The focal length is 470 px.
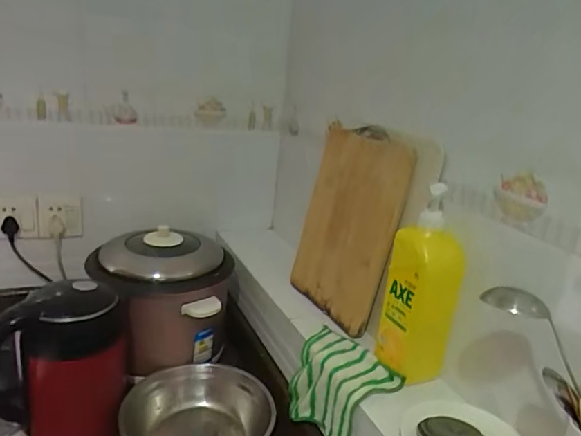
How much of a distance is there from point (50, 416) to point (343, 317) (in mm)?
542

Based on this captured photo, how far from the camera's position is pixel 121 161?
106.2cm

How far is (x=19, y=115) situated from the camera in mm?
960

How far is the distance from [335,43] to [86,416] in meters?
0.91

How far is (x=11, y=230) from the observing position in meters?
0.98

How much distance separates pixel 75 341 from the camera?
27.67 inches

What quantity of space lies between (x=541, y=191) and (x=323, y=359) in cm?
37.8

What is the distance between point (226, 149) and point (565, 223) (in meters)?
0.79

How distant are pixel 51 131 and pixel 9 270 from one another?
1.016ft

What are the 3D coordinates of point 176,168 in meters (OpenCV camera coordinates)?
(-0.282, -0.123, 1.175)

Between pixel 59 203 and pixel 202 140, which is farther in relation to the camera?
pixel 202 140

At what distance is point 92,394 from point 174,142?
1.788 ft

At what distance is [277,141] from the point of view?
1156 millimetres

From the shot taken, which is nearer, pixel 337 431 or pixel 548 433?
pixel 548 433

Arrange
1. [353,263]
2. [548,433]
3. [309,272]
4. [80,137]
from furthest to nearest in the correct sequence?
[80,137], [309,272], [353,263], [548,433]

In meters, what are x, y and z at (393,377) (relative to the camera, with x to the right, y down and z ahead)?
(0.145, 0.225, 0.669)

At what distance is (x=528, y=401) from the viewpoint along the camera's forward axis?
1.882 feet

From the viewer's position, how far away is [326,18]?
3.242ft

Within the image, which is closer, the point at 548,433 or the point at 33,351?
the point at 548,433

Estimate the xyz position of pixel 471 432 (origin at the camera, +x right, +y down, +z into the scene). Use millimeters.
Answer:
(213, 253, 558)

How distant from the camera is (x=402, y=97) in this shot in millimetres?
686

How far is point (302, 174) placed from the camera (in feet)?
3.83

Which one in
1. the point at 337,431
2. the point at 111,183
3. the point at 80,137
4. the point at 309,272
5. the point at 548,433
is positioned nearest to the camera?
the point at 548,433
